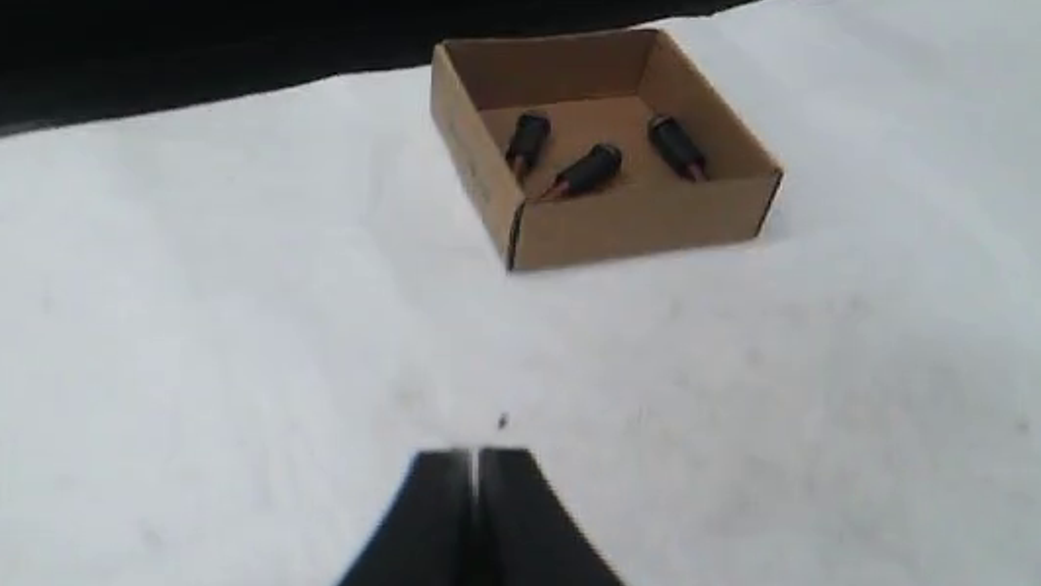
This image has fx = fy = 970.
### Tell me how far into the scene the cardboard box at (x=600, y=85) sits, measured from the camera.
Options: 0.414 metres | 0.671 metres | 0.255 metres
0.671 metres

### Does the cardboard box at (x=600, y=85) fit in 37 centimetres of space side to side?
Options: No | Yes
Yes

